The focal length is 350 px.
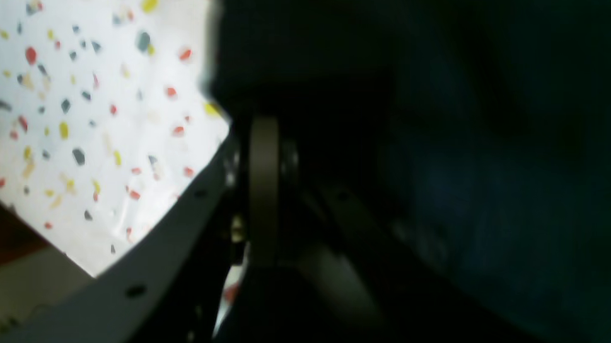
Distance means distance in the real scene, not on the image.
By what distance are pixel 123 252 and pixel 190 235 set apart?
8.55 inches

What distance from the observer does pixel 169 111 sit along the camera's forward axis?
0.210 metres

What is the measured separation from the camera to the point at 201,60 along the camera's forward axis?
0.640ft

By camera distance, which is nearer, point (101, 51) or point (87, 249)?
point (101, 51)

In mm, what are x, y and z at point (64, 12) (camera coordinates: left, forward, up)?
(165, 218, 109)

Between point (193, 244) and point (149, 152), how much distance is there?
0.588 ft

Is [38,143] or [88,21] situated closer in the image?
[88,21]

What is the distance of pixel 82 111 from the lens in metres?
0.234

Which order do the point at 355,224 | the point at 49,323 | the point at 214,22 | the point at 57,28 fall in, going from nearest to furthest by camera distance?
the point at 49,323 < the point at 355,224 < the point at 214,22 < the point at 57,28

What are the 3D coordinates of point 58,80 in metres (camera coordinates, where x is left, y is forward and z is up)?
(0.182, 0.235, 0.067)

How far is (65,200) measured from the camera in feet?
0.850

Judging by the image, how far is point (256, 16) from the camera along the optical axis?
0.572 feet

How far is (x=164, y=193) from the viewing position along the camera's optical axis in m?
0.225

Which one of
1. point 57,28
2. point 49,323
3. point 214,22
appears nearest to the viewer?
point 49,323

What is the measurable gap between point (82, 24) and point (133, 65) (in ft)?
0.162

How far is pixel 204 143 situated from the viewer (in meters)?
0.207

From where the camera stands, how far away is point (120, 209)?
0.242m

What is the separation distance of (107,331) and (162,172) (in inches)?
7.51

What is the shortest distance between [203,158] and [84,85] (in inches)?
4.22

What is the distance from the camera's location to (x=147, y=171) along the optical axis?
0.744ft

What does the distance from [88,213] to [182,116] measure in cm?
12.3

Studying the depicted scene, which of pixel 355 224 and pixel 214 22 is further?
pixel 214 22

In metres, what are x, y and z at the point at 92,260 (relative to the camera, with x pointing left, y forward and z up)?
(0.171, 0.260, -0.071)
